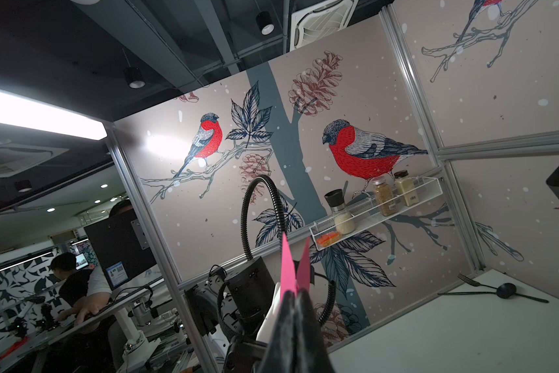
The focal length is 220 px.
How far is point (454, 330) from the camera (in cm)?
62.2
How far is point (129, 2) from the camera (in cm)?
193.2
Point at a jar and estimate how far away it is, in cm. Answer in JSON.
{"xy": [382, 189], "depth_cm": 70.5}
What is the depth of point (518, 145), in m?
0.53
